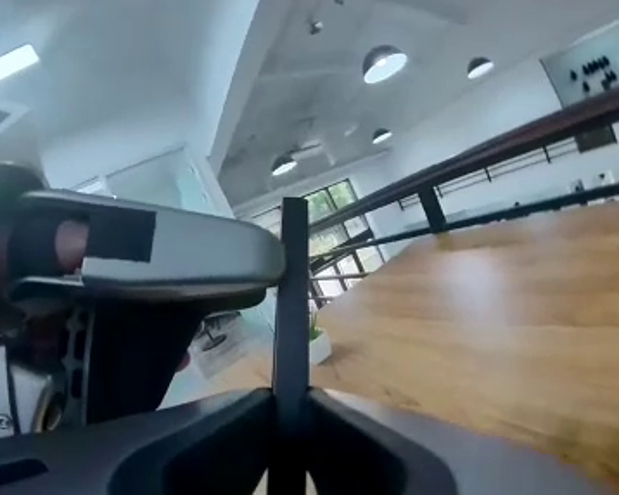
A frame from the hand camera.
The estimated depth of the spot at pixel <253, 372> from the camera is 493 mm.
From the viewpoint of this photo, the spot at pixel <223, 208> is 2623 mm away.
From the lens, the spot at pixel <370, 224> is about 6669 mm away.
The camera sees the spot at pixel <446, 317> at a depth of 392 mm.
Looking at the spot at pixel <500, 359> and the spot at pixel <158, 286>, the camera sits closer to the spot at pixel <158, 286>.
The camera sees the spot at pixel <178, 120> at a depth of 2467 mm.
